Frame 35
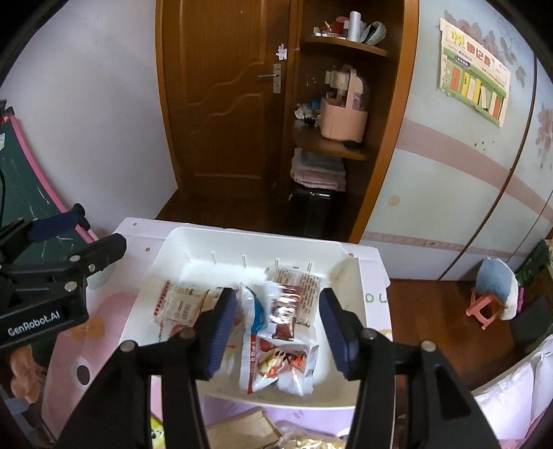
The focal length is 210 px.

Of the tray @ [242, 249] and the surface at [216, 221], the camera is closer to the tray @ [242, 249].
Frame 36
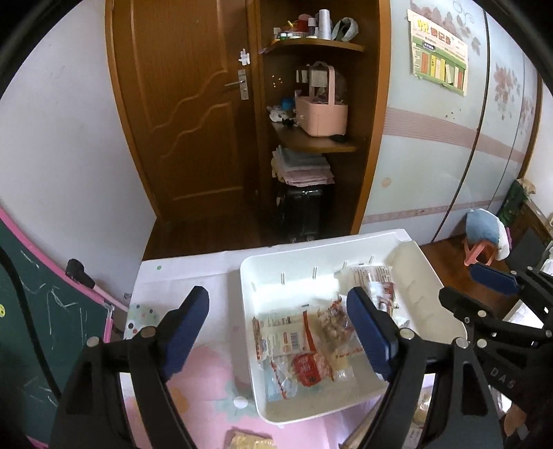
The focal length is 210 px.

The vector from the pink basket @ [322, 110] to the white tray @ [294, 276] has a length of 69 cm.
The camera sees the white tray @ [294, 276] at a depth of 38 cm.
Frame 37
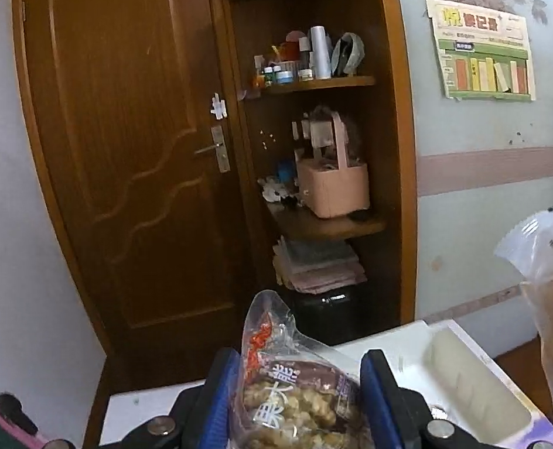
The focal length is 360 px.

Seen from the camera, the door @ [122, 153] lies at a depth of 137 cm.
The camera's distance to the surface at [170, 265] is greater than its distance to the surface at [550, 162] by 54 cm.
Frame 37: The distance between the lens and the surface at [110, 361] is 158 cm.
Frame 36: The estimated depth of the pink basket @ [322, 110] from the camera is 74 cm.
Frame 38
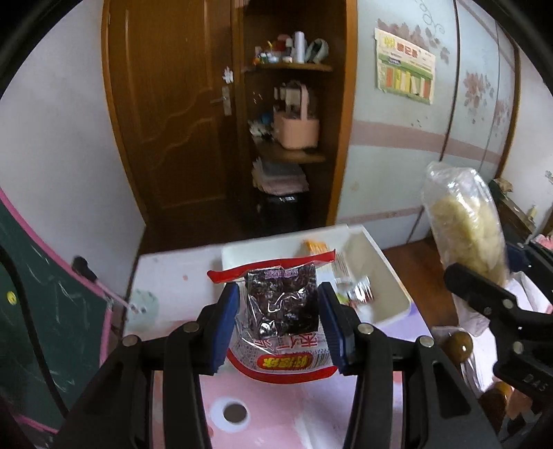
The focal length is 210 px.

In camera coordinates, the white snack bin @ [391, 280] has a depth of 37 cm.
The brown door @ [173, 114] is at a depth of 108 cm.
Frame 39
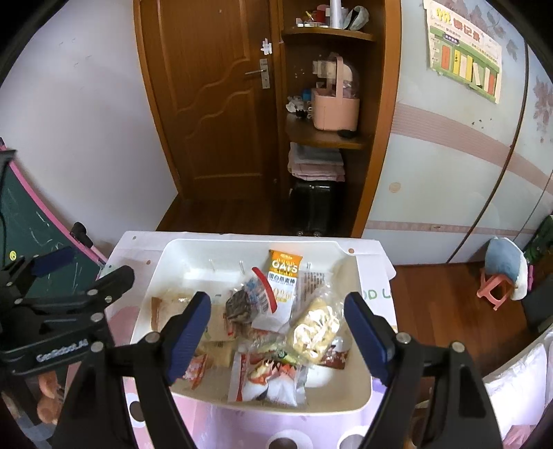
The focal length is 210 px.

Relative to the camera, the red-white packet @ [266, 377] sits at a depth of 22 cm.
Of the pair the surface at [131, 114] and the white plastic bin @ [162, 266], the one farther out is the surface at [131, 114].
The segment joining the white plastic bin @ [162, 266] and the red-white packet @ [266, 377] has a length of 24 cm.
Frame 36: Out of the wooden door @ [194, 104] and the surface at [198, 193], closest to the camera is the wooden door @ [194, 104].
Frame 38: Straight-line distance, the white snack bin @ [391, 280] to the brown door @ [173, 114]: 142 cm.
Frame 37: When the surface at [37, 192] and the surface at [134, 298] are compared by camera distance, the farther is the surface at [134, 298].
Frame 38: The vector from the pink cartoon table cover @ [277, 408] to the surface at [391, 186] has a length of 115 cm.
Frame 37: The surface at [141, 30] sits 123 cm from the camera.
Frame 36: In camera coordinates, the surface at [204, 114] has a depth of 108 cm.
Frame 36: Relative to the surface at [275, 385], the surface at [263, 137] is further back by 98 cm.
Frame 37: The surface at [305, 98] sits 138 cm from the camera.
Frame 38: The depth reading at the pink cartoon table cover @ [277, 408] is 27 cm.
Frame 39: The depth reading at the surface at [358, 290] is 27 cm.
